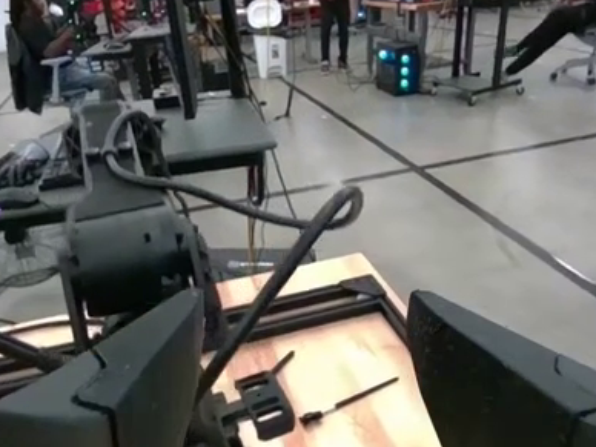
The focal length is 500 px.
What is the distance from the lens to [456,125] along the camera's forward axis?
4407 mm

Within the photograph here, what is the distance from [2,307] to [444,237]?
2.329 meters

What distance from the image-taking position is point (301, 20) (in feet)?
21.320

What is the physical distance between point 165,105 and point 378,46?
13.974 feet

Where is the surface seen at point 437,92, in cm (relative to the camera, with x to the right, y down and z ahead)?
(142.3, -134.9, 527.4)

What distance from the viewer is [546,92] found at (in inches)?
199.64

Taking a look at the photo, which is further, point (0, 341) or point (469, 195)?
point (469, 195)

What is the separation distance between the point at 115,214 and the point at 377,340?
582 mm

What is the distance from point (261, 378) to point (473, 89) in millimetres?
5029

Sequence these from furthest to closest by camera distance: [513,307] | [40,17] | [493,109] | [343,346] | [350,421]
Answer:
1. [493,109]
2. [40,17]
3. [513,307]
4. [343,346]
5. [350,421]

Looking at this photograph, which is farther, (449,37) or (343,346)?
(449,37)

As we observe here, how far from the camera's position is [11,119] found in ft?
16.095

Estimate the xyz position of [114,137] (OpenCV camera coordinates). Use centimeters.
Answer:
(-13.5, -6.3, 35.6)

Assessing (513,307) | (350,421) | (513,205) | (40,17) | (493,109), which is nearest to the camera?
(350,421)

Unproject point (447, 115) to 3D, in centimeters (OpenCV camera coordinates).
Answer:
(134.5, -97.4, 463.3)

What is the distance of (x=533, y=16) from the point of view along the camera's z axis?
6091 millimetres

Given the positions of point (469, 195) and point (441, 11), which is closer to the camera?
point (469, 195)

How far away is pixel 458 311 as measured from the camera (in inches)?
3.70

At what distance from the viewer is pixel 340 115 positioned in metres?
4.874

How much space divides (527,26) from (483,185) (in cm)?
354.4

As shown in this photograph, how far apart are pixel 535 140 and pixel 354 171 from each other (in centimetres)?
148.1

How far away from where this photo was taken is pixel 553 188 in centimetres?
326.4

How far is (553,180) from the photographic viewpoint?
3.353 metres
